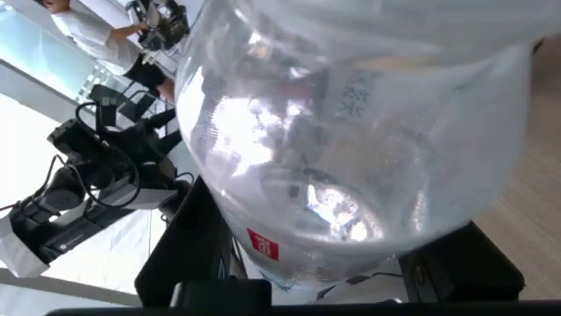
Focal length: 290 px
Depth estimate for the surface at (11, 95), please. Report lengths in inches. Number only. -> 125.2
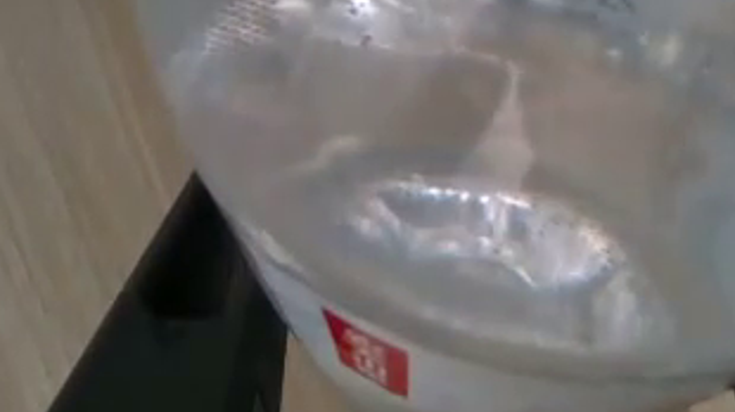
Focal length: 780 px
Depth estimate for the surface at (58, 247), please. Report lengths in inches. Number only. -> 14.1
